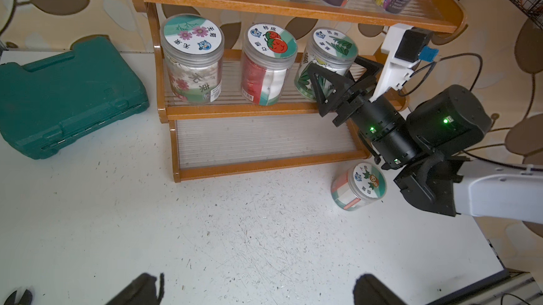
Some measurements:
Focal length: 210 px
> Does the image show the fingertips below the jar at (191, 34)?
Yes.
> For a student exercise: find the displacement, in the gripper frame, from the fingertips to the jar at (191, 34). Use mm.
Left: 89 mm, then up: 111 mm, then forward: 262 mm.
